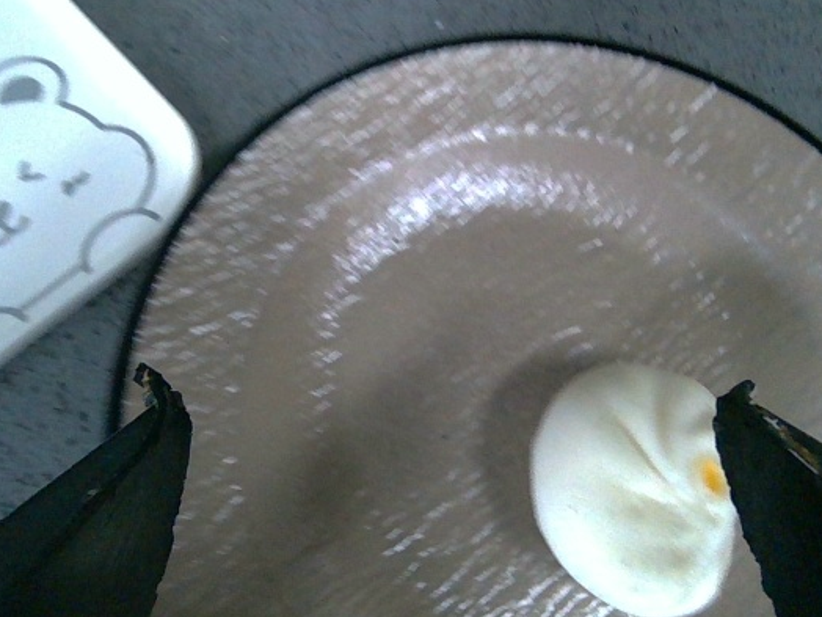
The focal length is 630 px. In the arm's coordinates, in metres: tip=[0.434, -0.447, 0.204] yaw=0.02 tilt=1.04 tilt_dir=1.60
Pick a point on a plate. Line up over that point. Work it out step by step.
Plate: pixel (474, 223)
Going straight down, the gripper lands at: (422, 506)
Offset right in the image ~ 0.016 m
Offset up in the image ~ 0.082 m
Image right, in the arm's axes = (cos(yaw), sin(yaw)) = (cos(0.02), sin(0.02)) = (1.000, 0.020)
Image up, in the arm's axes = (-sin(yaw), cos(yaw)) = (-0.020, 1.000)
Move = offset right * image right + offset up * image up = 0.016 * (1.000, 0.020) + 0.082 * (-0.020, 1.000) = (0.014, 0.082) m
Target = tip + move = (0.434, -0.447) + (0.014, 0.082) = (0.448, -0.365) m
Length of the move = sqrt(0.014**2 + 0.082**2) = 0.083 m
Lined up before the move (within 0.02 m)? 0.083 >= 0.02, so no
